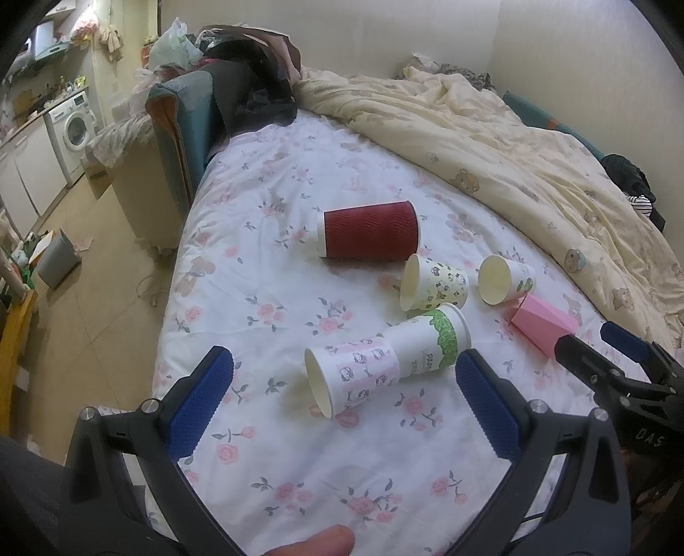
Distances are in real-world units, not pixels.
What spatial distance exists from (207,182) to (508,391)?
508 mm

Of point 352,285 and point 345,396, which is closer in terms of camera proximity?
point 345,396

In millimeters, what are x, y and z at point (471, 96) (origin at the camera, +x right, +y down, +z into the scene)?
(554, -771, 848)

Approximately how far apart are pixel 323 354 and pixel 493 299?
26.1 centimetres

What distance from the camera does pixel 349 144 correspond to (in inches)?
23.91

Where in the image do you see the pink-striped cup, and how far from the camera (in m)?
[355,376], 0.202 m

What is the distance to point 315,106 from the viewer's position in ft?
2.464

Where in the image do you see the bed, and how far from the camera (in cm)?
[265, 257], 34.2 cm

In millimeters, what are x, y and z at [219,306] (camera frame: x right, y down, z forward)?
(-141, 36, 274)

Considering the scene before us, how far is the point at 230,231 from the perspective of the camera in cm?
35.2

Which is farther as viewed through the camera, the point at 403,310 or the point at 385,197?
the point at 385,197

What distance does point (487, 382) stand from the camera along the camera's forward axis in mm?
81

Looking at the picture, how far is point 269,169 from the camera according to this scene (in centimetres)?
47.3

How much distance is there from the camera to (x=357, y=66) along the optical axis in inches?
43.97

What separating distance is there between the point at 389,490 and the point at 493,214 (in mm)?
511

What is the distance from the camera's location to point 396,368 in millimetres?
221

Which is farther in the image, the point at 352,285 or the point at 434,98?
the point at 434,98

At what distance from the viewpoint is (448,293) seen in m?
0.285

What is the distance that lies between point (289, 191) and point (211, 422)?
378 mm
